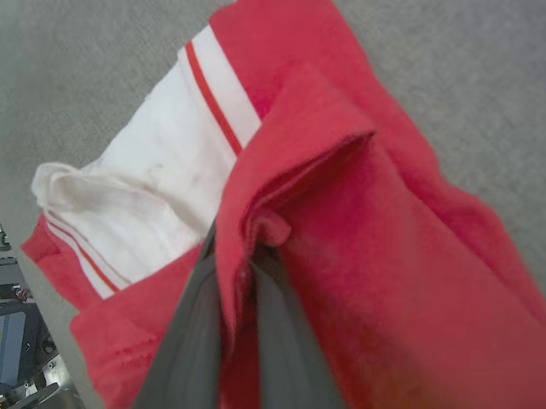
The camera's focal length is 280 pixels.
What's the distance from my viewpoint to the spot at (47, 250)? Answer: Somewhere near 0.142 meters.
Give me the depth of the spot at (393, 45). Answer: Depth: 0.115 meters.
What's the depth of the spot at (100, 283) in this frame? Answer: Roughly 0.127 meters.
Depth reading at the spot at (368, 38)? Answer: Estimated at 0.117 meters.
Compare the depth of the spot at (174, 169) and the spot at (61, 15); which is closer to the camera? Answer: Closer: the spot at (174, 169)
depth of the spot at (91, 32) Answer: It's 0.143 meters away.
